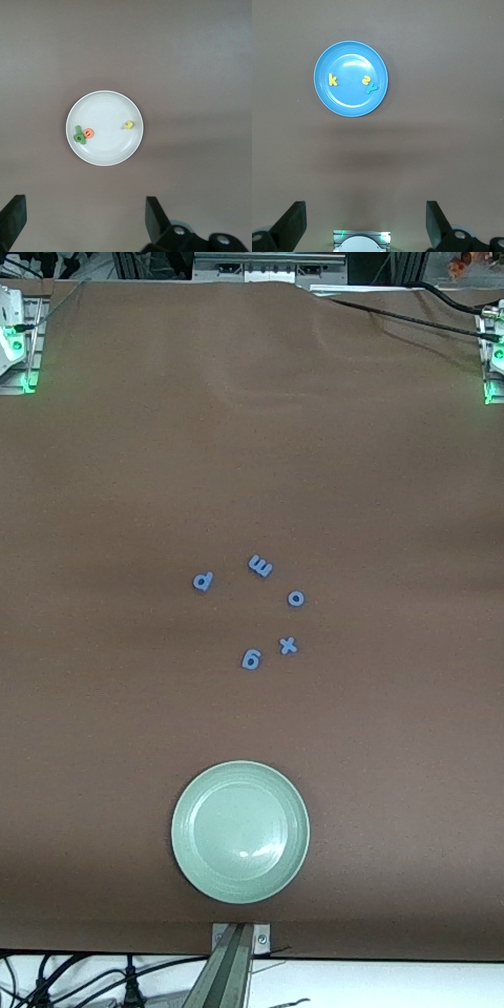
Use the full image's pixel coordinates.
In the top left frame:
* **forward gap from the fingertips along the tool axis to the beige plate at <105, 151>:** 38.7 centimeters
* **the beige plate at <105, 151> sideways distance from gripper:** right: 2.6 centimeters
